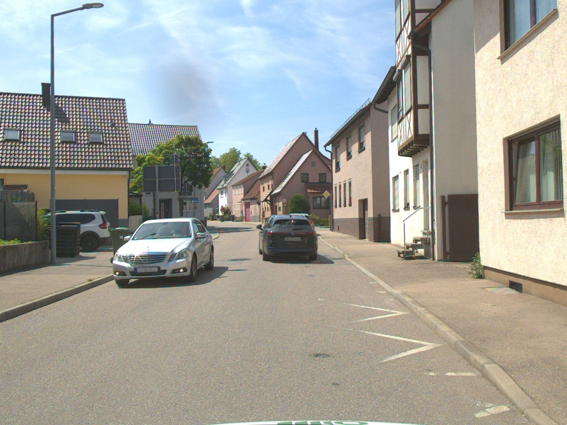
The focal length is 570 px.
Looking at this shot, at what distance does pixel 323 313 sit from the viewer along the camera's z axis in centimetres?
886

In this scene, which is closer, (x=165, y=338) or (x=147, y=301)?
(x=165, y=338)

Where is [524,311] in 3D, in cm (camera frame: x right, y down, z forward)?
(337, 132, 796)

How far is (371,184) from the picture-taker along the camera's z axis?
29.5 m

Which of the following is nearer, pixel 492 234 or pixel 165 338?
pixel 165 338

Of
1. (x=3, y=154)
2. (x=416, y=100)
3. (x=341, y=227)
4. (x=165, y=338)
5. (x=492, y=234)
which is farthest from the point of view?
(x=341, y=227)

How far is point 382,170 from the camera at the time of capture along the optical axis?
2907 cm

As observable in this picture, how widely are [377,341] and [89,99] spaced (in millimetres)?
33678

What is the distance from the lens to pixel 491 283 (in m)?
11.0

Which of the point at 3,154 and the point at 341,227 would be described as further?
the point at 341,227

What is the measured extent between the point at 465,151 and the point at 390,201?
12477 millimetres

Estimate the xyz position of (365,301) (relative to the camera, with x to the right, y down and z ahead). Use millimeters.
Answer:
(1430, 1489, 10009)

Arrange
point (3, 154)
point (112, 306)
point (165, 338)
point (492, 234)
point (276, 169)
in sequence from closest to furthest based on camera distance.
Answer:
point (165, 338)
point (112, 306)
point (492, 234)
point (3, 154)
point (276, 169)

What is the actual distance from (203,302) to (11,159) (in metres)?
25.4

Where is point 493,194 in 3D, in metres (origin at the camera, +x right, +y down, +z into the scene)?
(4.24, -0.34, 11.47)

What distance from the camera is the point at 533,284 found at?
9.61 m

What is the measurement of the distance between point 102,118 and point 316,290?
27.9m

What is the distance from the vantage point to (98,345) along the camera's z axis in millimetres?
7074

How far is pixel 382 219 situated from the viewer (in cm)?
2902

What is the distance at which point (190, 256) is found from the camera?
44.3 feet

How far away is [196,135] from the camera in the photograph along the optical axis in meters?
58.3

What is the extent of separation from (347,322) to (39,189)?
28032 millimetres

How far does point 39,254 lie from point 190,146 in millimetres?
34702
